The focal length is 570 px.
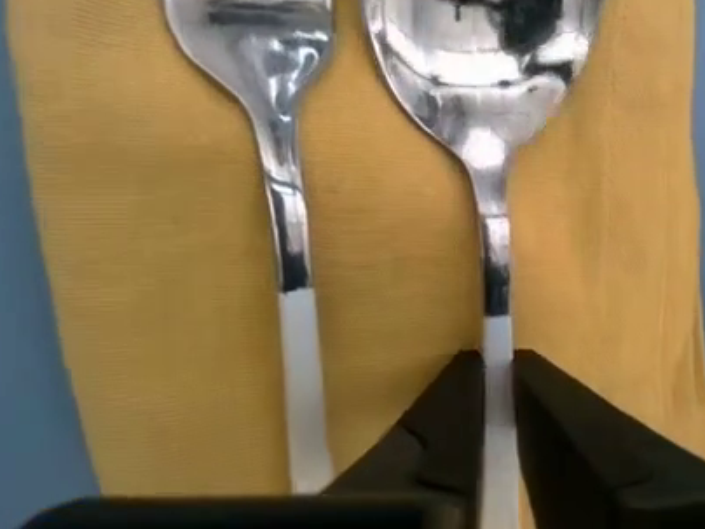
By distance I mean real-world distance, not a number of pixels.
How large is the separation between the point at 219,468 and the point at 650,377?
0.304 feet

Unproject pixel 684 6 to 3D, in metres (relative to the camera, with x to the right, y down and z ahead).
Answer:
(0.073, -0.057, 0.114)

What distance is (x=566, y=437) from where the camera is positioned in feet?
0.22

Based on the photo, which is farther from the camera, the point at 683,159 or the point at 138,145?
the point at 683,159

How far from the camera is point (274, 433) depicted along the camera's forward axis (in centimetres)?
10.5

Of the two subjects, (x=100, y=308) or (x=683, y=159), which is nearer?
(x=100, y=308)

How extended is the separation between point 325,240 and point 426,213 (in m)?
0.02

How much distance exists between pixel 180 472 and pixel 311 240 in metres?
0.05

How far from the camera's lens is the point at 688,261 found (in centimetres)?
12.2

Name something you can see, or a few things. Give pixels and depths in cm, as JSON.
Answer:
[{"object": "spoon", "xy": [482, 54], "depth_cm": 10.2}, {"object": "yellow napkin", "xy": [138, 210], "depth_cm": 9.8}, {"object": "fork", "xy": [283, 142], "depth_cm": 10.0}]

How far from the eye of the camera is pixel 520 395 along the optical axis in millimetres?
90

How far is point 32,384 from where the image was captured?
0.09m

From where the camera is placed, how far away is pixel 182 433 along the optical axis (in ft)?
0.33

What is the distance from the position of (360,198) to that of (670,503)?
0.237 ft

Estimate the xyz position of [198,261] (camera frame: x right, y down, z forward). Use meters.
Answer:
(-0.026, -0.001, 0.101)

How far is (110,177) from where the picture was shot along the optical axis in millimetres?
97

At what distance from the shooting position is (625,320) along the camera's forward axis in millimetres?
117
